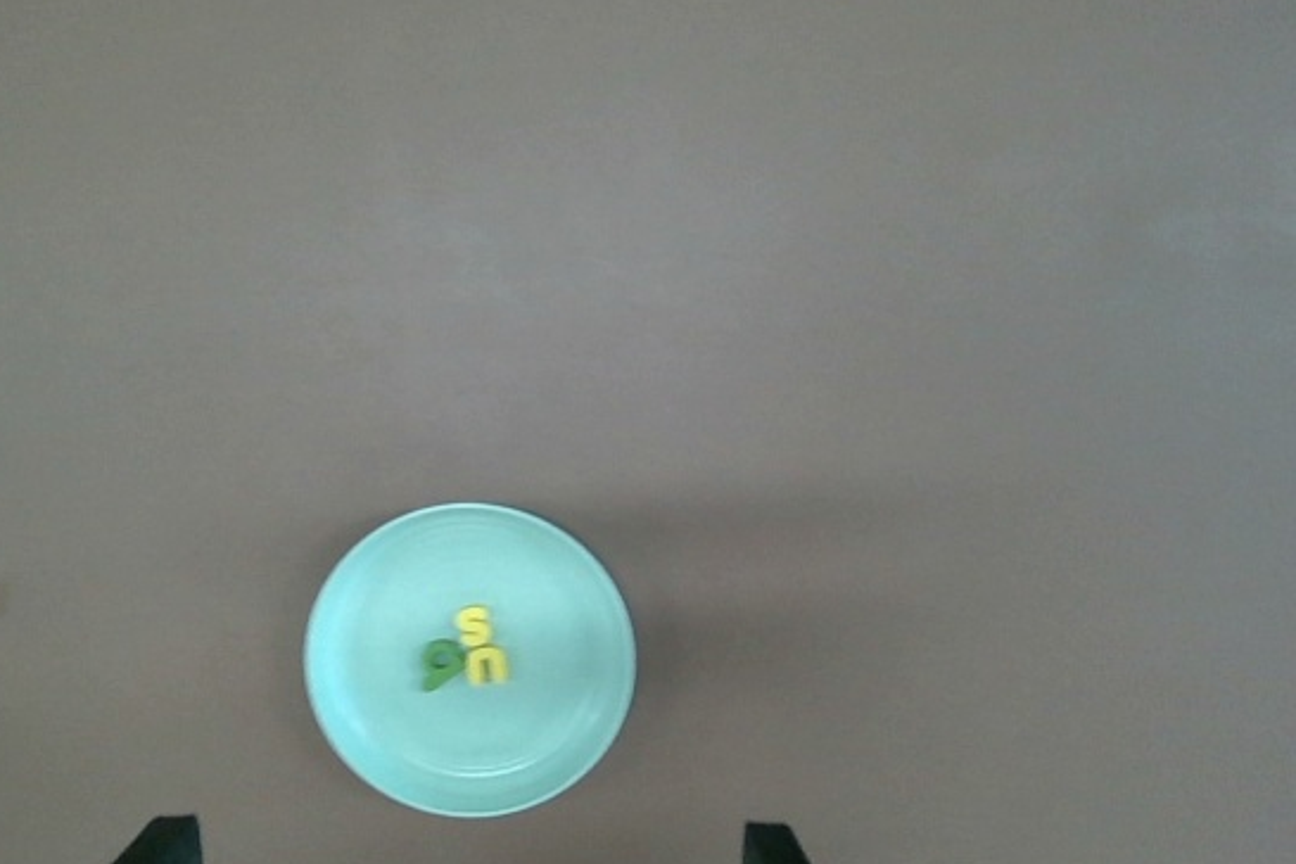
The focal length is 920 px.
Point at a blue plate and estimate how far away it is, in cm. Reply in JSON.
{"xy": [471, 649], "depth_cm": 57.7}
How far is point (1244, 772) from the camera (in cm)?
58.5
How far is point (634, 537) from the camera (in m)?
0.571
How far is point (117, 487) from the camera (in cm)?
57.3
